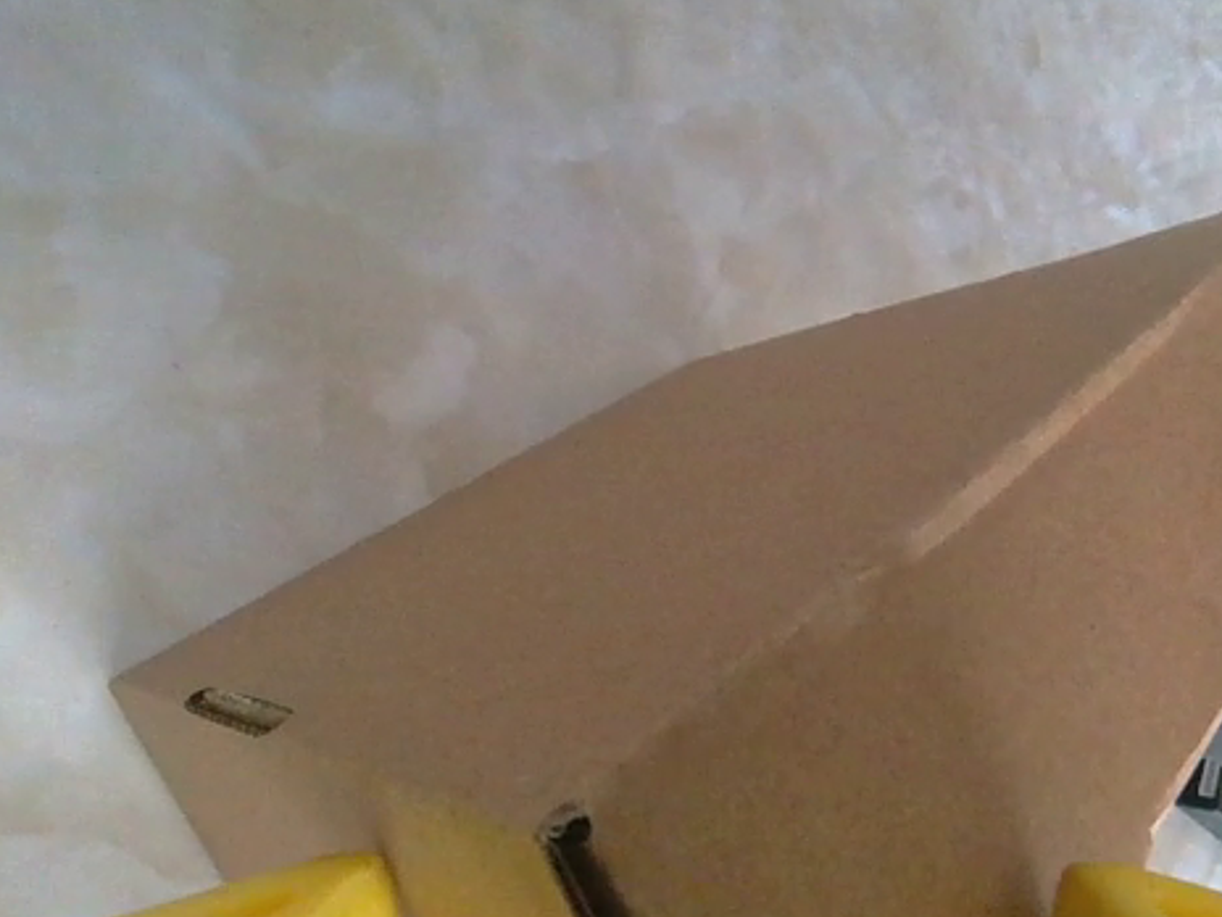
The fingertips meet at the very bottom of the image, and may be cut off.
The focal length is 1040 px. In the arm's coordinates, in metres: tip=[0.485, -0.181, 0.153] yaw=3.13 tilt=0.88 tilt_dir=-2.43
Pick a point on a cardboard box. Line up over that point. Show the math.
Cardboard box: at (815, 633)
Spot straight below the gripper: (726, 911)
Gap right in the picture ~ -0.005 m, after correcting for the viewing angle (in raw pixels, the point is right of the landing spot)
Gap up in the picture ~ 0.025 m
Picture right, in the arm's axes = (cos(yaw), sin(yaw)) = (cos(3.13), sin(3.13)) = (-1.000, 0.012)
Picture up, in the arm's axes = (-sin(yaw), cos(yaw)) = (-0.012, -1.000)
Move = gap right * picture right + gap up * picture up = -0.005 * (-1.000, 0.012) + 0.025 * (-0.012, -1.000) = (0.005, -0.025) m
Goal = tip + move = (0.485, -0.181) + (0.005, -0.025) = (0.490, -0.206) m
Distance to move = sqrt(0.005**2 + (-0.025)**2) = 0.025 m
Already lined up (within 0.02 m)? 0.025 >= 0.02, so no
